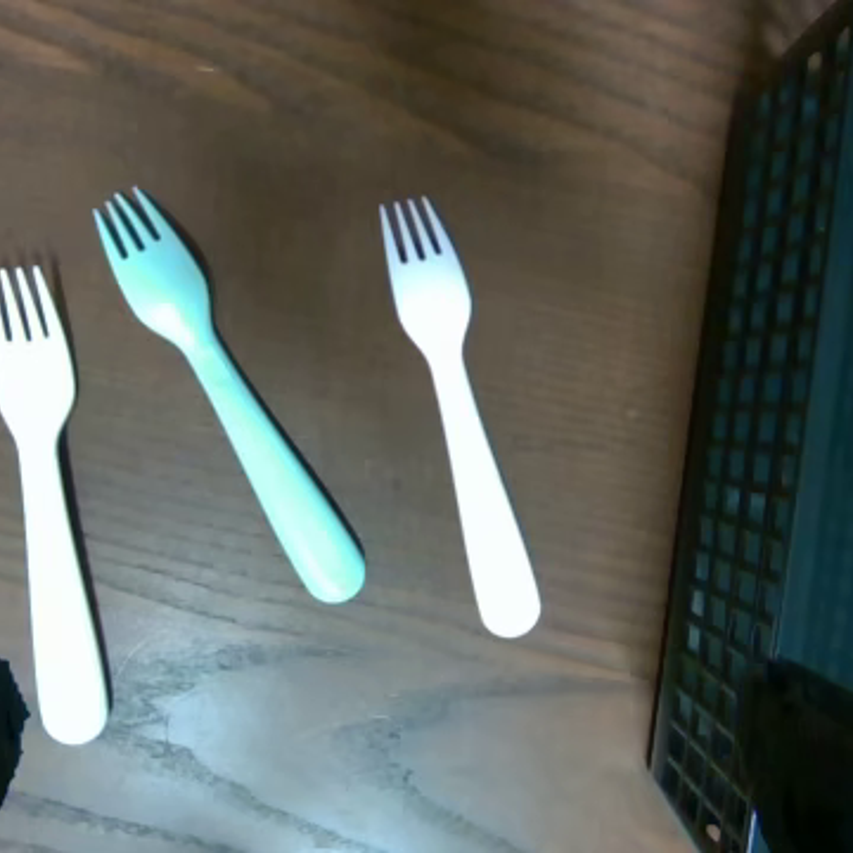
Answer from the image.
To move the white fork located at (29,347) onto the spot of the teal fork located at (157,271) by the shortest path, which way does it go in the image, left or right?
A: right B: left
A
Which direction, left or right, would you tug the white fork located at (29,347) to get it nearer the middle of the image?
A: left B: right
B
